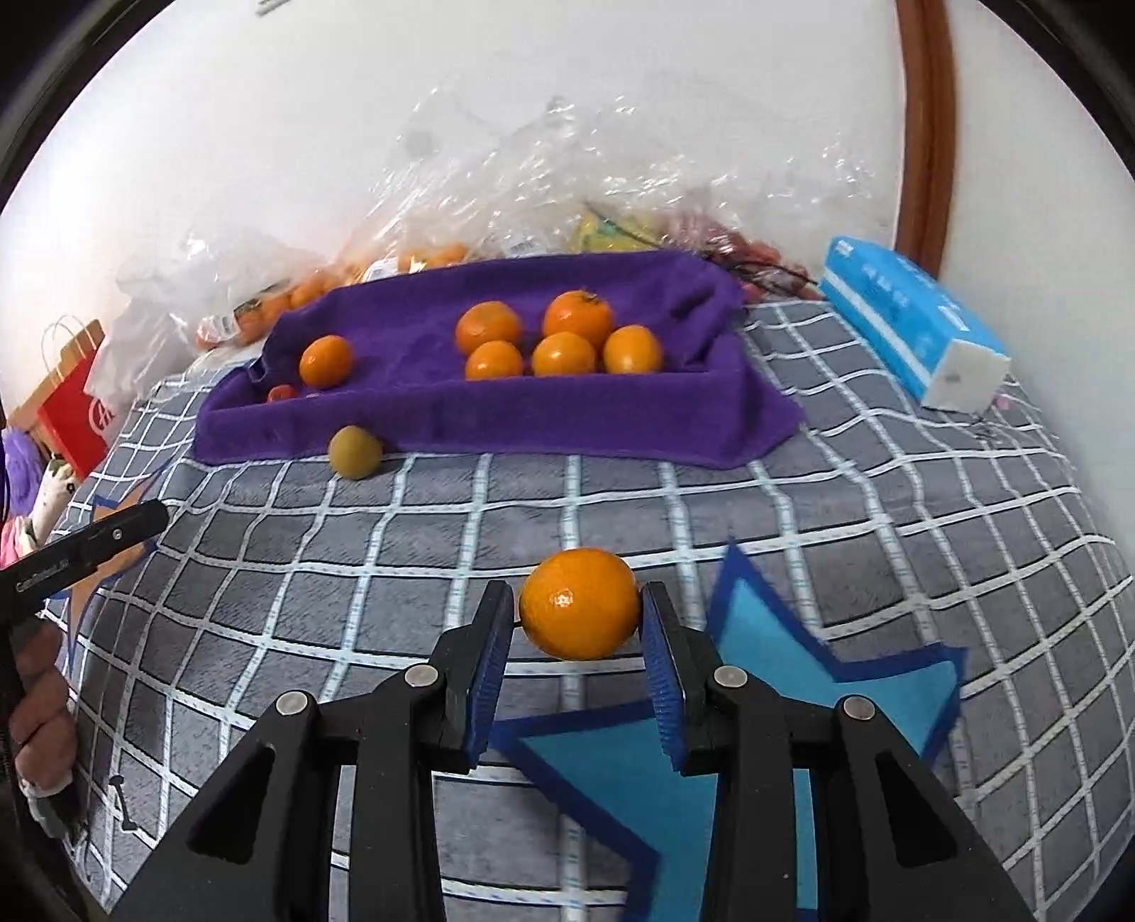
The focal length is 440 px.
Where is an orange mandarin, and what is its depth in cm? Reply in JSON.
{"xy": [577, 625], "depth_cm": 10.5}
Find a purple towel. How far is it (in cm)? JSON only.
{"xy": [496, 424], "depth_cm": 20.3}
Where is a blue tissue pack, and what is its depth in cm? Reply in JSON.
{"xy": [914, 332], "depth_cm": 20.3}
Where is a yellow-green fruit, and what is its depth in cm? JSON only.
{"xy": [356, 453], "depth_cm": 19.6}
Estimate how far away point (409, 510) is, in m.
0.191
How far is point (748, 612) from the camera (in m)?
0.140
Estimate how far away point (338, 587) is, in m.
0.159
